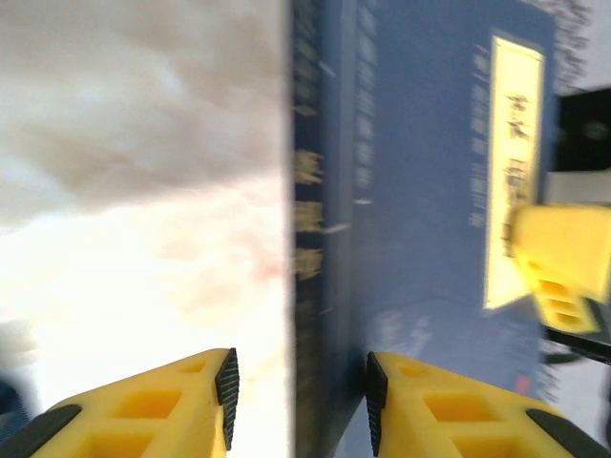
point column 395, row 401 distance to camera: 7 centimetres
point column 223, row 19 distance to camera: 22 centimetres
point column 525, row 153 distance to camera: 14 centimetres
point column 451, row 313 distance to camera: 12 centimetres
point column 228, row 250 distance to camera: 24 centimetres
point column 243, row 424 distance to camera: 27 centimetres
